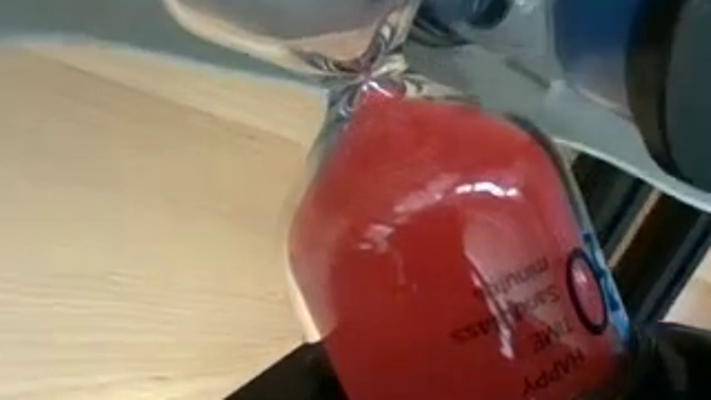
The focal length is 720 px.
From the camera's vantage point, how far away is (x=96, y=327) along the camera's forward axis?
7.59 inches

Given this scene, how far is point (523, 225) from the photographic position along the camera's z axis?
0.280 feet

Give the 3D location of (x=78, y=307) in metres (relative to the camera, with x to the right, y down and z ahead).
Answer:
(-0.068, 0.027, 0.188)

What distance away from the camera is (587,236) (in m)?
0.091

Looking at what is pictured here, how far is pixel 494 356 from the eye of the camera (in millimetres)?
82

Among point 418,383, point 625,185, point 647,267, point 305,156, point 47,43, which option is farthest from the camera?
point 647,267

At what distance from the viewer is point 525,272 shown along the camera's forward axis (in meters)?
0.084

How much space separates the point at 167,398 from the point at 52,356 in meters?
0.036

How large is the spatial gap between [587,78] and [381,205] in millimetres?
43

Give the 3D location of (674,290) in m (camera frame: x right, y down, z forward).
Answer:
(0.125, 0.035, 0.269)

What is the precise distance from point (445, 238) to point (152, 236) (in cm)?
12.0

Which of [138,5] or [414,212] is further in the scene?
[138,5]

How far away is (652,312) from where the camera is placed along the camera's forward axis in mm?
272

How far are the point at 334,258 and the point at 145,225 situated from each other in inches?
4.26

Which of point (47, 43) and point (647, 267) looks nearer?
point (47, 43)

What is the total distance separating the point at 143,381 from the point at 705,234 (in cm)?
20.4

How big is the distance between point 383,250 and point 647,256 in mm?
209

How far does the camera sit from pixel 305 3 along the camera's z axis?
0.346 feet

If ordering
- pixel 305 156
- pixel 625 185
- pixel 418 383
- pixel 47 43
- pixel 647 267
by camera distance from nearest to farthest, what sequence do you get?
pixel 418 383 < pixel 47 43 < pixel 305 156 < pixel 625 185 < pixel 647 267

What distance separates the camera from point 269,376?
87 millimetres

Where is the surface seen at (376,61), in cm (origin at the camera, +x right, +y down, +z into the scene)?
(0.3, -2.0, 10.4)

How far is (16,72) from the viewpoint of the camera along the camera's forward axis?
0.517 ft

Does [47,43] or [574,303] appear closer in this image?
[574,303]
